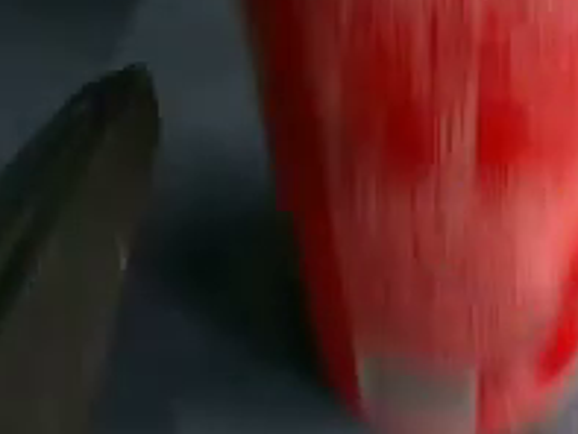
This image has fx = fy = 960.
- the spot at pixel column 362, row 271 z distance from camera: 15.7 cm
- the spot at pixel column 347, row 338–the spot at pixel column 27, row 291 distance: 9.7 cm
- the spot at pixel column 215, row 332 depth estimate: 23.6 cm
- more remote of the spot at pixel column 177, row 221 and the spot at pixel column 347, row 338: the spot at pixel column 177, row 221
